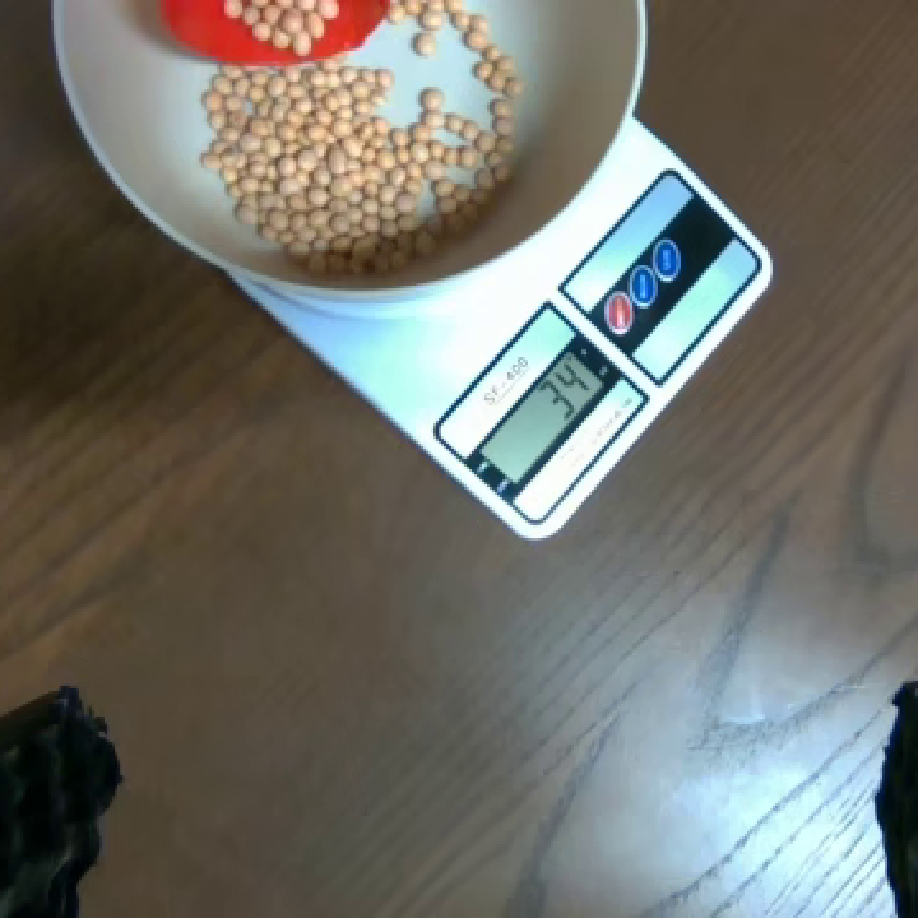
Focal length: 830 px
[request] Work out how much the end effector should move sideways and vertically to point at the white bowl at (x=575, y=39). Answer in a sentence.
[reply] Correction is 2.5 centimeters to the right and 7.7 centimeters up.
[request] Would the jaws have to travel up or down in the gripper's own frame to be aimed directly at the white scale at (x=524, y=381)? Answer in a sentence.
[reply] For pointing at the white scale at (x=524, y=381), the required vertical shift in gripper coordinates is down.
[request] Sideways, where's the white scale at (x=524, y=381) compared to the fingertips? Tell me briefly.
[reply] For the white scale at (x=524, y=381): 0.9 centimeters to the right.
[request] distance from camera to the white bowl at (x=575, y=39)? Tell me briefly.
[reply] Looks like 27.7 centimeters.
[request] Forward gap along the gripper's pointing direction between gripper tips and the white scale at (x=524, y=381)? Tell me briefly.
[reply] Around 22.6 centimeters to go.
